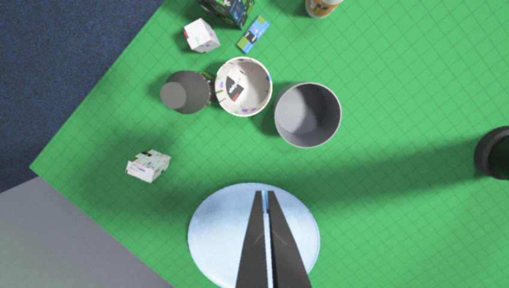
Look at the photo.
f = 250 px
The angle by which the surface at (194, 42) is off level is 0 deg.
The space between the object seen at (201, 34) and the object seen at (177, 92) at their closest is 2.7cm.
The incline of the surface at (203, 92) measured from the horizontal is 62 deg.
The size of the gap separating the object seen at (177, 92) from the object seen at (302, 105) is 9.2cm.
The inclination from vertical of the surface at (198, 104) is 29 deg.
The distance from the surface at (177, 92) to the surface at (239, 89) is 14.2cm.
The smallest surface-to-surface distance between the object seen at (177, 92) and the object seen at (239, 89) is 0.7cm.
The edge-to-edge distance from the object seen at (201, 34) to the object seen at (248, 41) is 2.6cm.
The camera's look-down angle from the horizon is 74 deg.
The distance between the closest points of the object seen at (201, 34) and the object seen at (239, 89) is 3.7cm.
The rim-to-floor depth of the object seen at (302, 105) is 8.2cm.
